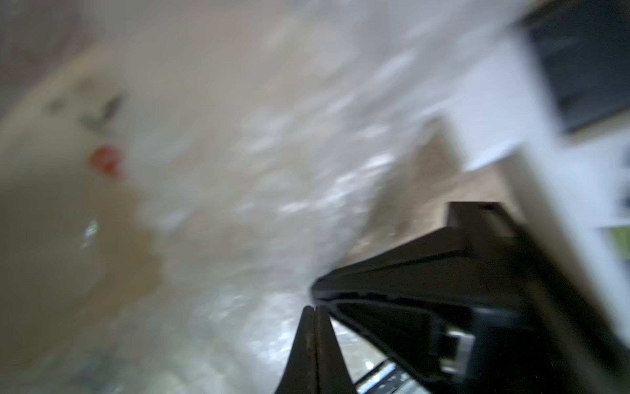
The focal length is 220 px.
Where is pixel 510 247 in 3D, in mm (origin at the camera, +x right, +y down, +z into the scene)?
(81, 21, 90)

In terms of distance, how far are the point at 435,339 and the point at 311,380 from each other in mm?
62

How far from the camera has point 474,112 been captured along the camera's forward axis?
0.061m

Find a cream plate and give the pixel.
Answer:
[51,164]

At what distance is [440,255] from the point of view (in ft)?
0.311

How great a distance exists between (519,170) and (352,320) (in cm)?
9.6

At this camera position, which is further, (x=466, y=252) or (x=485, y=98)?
(x=466, y=252)

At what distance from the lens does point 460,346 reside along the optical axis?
0.083 meters

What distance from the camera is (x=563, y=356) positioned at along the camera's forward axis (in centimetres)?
6.0

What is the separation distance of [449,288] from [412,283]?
0.042ft

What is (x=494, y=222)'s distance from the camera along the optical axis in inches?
4.14

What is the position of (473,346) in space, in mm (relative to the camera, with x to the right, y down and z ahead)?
(58, 51, 79)

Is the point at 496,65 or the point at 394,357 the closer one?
the point at 496,65

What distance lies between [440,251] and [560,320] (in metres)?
0.037

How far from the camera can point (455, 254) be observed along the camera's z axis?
9.3cm

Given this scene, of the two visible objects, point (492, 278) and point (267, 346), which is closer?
point (492, 278)

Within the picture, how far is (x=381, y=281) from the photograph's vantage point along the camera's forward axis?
0.098m

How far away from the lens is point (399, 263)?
4.04 inches
